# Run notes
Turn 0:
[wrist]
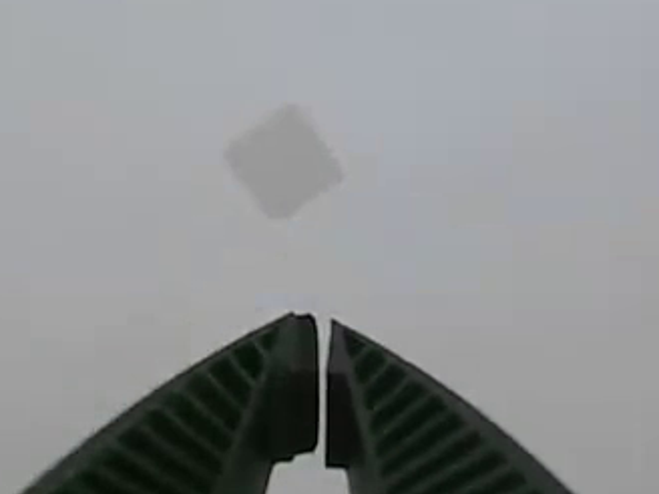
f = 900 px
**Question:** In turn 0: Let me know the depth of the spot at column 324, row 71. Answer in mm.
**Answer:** ~523 millimetres

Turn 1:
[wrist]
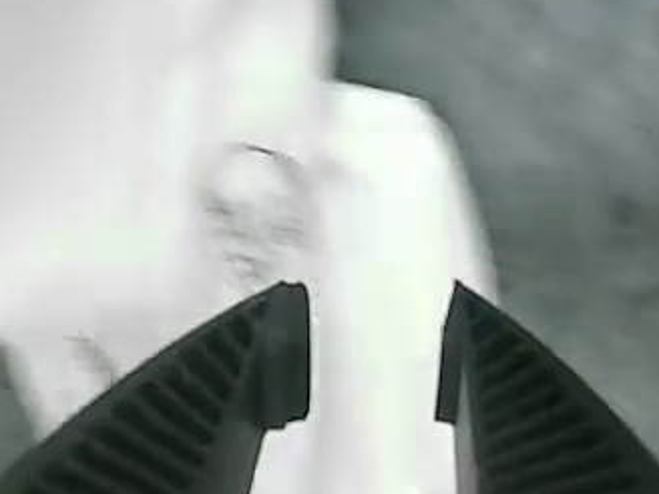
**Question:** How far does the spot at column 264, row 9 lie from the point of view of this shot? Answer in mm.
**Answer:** ~166 millimetres

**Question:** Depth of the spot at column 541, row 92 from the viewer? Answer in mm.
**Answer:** ~174 millimetres

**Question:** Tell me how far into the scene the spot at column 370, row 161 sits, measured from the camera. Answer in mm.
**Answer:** ~176 millimetres

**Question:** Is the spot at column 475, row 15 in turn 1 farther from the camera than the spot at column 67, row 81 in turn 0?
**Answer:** No

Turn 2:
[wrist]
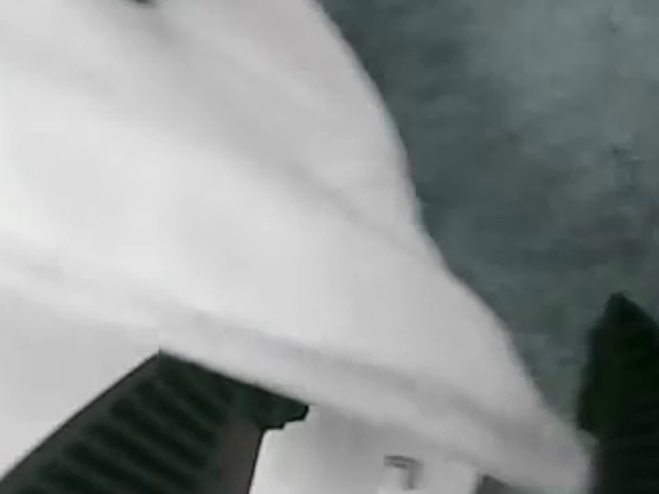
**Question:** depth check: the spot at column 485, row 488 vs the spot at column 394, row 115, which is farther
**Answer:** The spot at column 485, row 488

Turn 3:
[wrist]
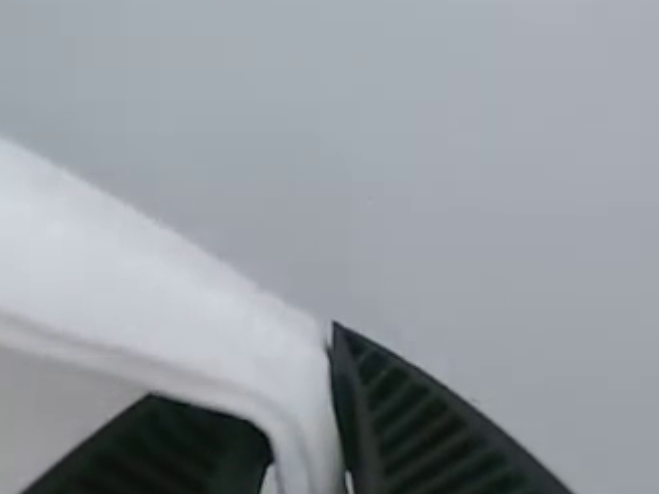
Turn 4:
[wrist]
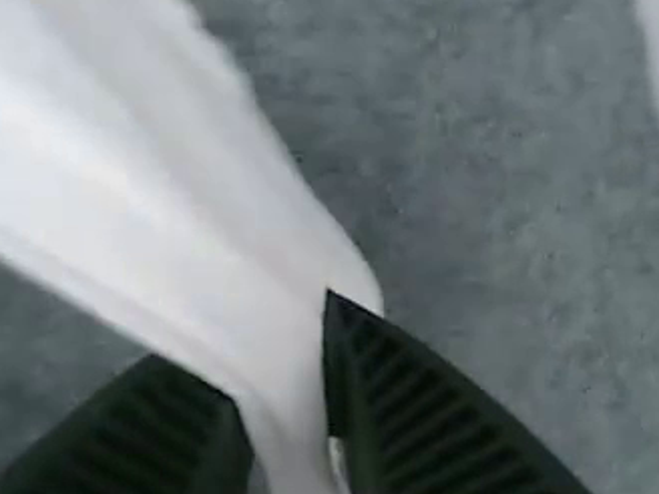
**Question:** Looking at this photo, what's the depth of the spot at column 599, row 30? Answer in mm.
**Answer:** ~335 millimetres

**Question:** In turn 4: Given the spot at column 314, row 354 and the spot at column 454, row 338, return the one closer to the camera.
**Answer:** The spot at column 314, row 354

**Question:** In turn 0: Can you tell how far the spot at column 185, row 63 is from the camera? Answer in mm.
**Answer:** ~533 millimetres

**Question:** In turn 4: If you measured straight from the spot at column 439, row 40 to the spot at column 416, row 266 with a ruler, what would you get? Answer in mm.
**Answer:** ~78 millimetres

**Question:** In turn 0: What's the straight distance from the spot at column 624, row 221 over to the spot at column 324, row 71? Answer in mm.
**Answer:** ~197 millimetres

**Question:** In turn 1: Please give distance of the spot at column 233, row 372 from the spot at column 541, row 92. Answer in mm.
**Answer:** ~91 millimetres

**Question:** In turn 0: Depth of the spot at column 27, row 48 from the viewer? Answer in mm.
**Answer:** ~533 millimetres

